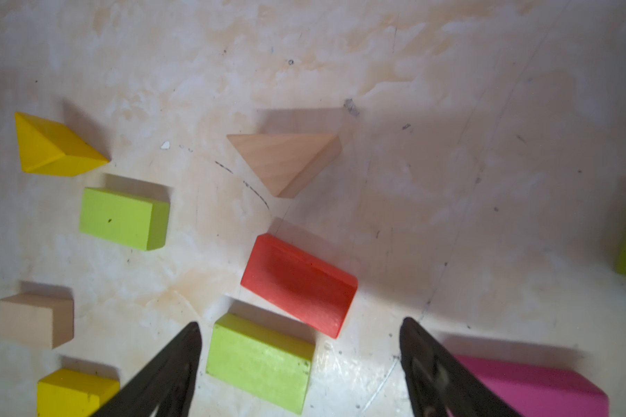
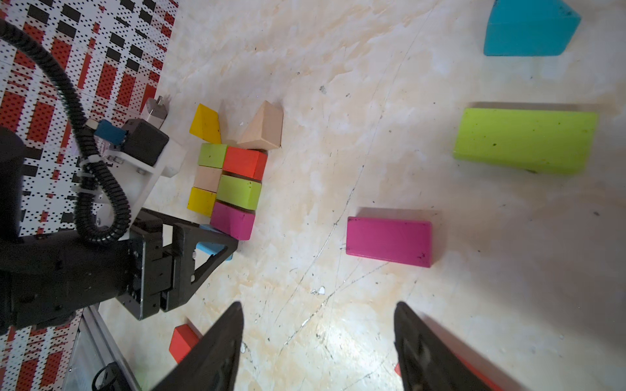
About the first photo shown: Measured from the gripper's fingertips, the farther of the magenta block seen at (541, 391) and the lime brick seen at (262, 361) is the magenta block.
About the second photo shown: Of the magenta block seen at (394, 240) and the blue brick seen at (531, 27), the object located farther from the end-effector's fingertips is the blue brick.
